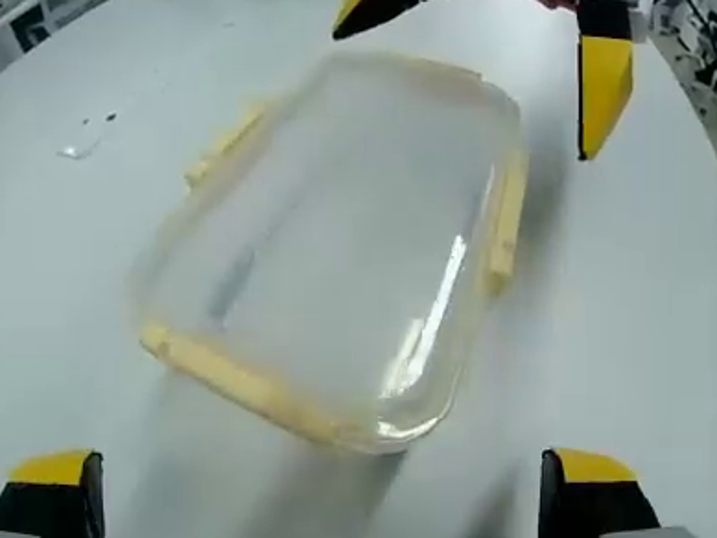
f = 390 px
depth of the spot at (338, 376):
6.6 in
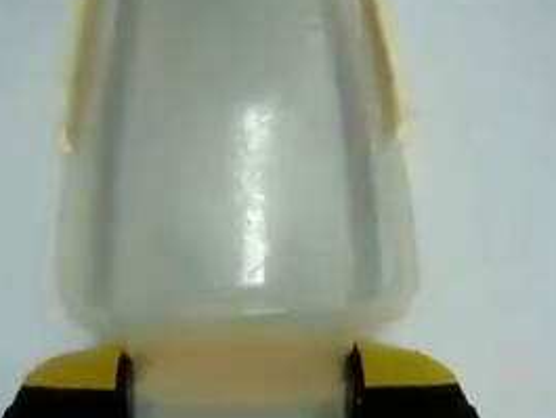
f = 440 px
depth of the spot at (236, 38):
7.2 in
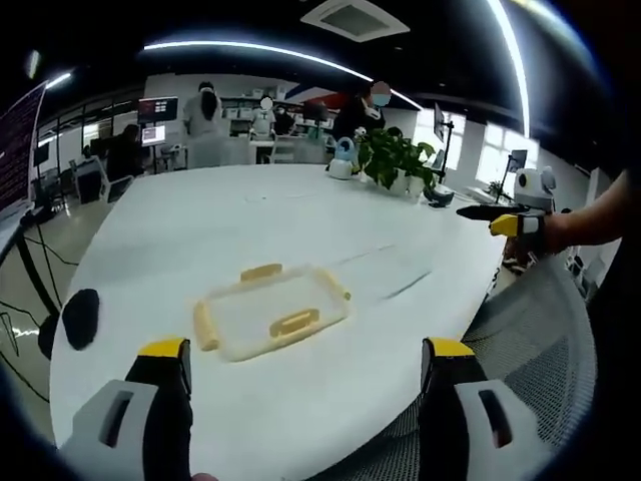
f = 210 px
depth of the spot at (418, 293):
12.5 in
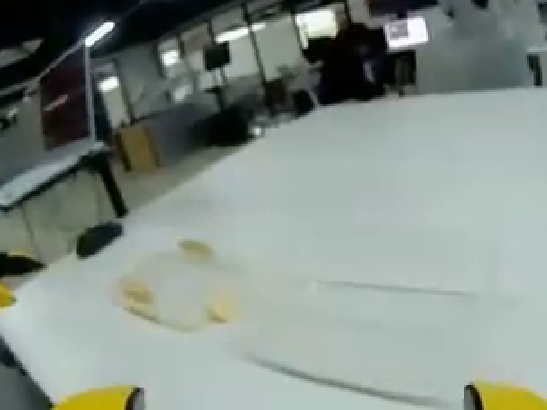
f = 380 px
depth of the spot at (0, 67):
160.5 in
